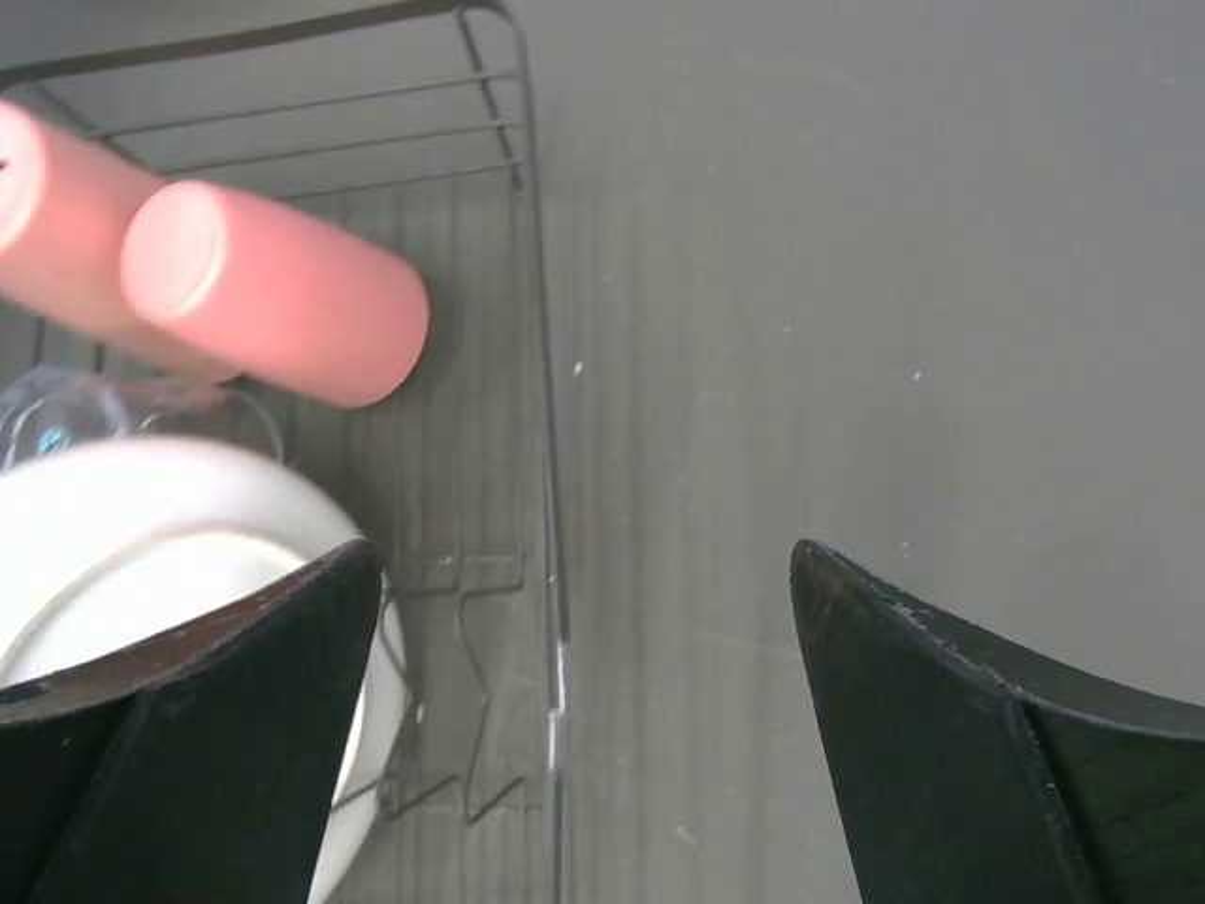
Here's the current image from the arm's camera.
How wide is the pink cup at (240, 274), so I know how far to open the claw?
6.6 cm.
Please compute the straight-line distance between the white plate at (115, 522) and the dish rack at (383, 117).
28.0 cm.
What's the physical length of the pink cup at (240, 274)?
12.2 cm.
